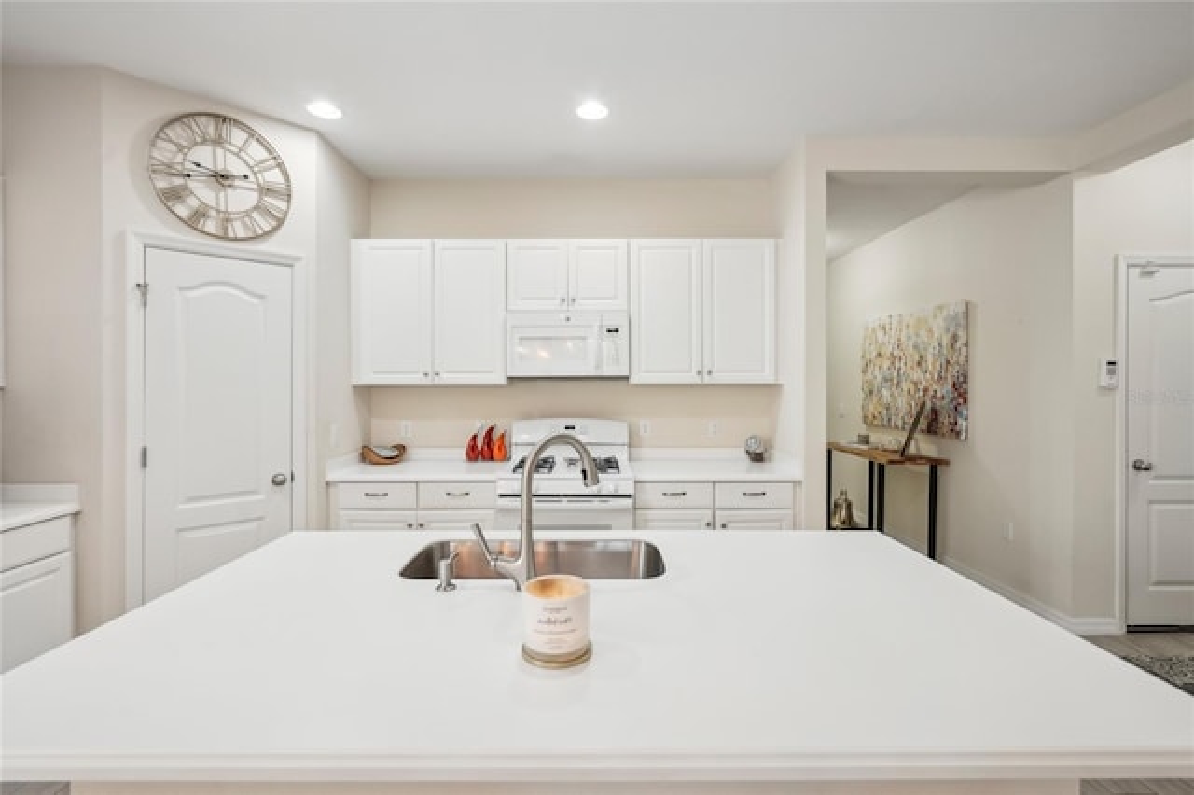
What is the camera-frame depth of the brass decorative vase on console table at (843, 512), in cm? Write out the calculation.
Opposite edges: (843, 489), (843, 530)
Real size across the view ~ 29.2 cm
Size in pixels = 530 - 489 = 41 px
Focal length ~ 580 px
Depth = focal length * real size / size in pixels = 580 * 29.2 / 41 = 413.1 cm
